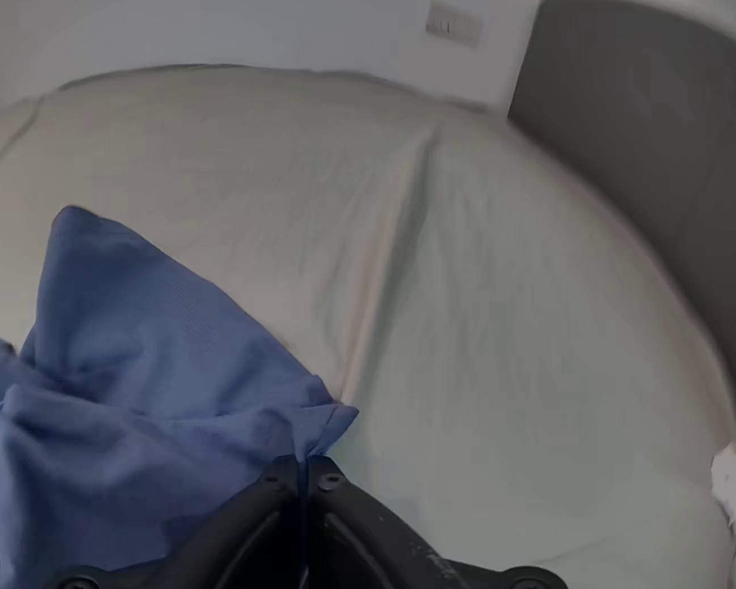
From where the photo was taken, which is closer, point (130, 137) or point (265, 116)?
point (130, 137)

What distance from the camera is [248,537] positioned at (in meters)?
0.06

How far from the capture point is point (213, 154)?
0.917ft

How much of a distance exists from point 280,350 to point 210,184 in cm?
17.8

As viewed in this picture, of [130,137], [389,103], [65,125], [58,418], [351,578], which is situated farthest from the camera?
[389,103]

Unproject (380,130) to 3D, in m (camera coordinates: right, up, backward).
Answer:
(0.025, 0.234, -0.423)

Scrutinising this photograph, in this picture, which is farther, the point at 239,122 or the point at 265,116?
the point at 265,116

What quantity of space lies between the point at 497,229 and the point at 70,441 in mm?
336

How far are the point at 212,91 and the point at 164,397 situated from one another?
2.082 ft

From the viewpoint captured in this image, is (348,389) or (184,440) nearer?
(184,440)

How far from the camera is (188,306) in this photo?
135mm

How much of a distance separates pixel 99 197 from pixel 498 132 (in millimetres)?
745

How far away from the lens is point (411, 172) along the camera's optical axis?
32.8 centimetres

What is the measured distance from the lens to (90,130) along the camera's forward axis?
0.32m

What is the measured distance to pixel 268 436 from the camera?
106mm

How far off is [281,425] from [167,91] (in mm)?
736

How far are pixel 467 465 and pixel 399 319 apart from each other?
85 mm

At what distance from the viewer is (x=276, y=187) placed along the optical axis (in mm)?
250

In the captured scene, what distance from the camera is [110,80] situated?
0.68 m

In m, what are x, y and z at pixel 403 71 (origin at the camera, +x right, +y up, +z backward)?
(0.142, 0.706, -0.870)

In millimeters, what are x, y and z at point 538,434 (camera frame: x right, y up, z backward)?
(94, -71, -147)

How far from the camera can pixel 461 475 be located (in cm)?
12.4

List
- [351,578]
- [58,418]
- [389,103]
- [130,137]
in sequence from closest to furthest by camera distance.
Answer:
[351,578]
[58,418]
[130,137]
[389,103]
